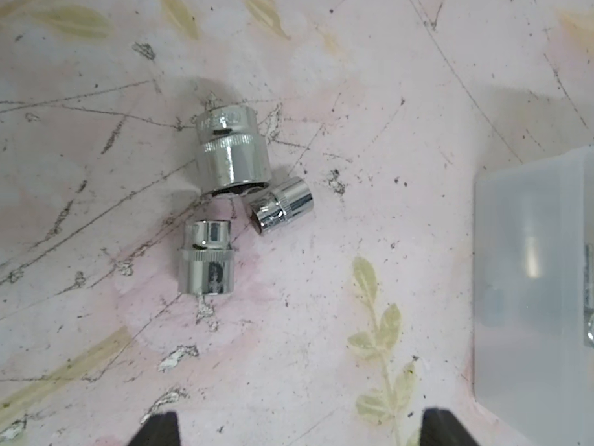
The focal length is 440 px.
Before I do anything, I need to know how wide the chrome socket at [232, 155] is.
Approximately 29 mm.
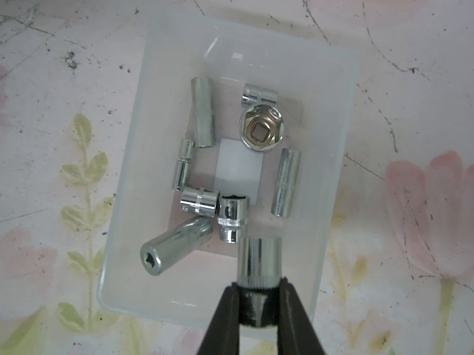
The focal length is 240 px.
Before I do anything, I need to know how wide the long socket at [177, 243] is.
Approximately 20 mm.
